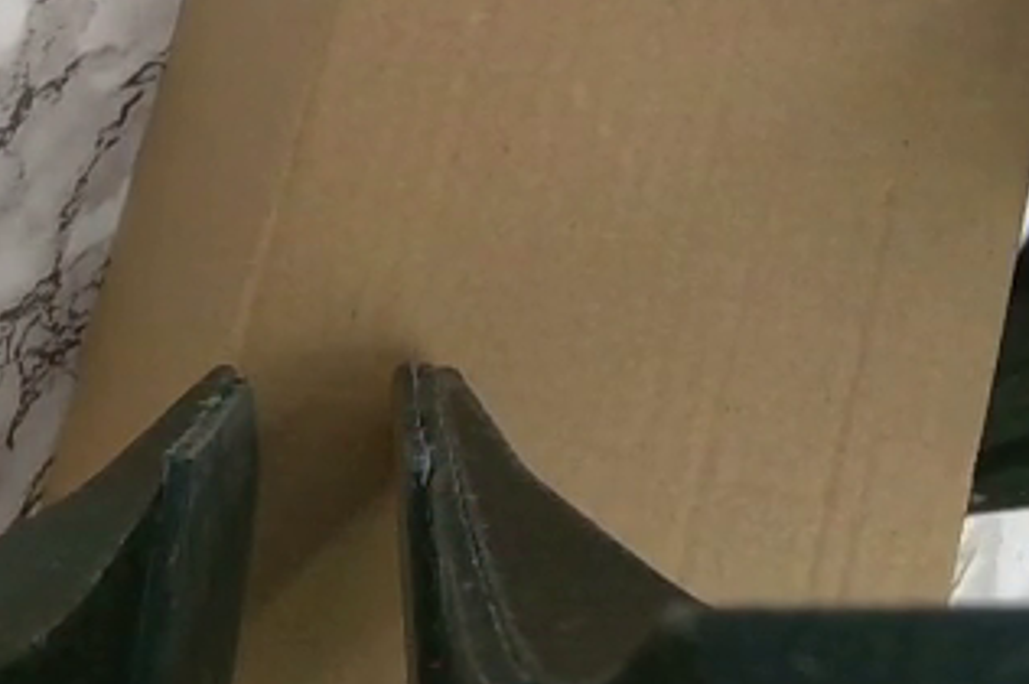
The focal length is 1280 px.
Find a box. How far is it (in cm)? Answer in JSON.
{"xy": [610, 73], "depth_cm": 15.7}
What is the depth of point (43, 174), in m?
0.192
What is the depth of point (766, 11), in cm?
15.9
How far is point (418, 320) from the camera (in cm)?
15.4
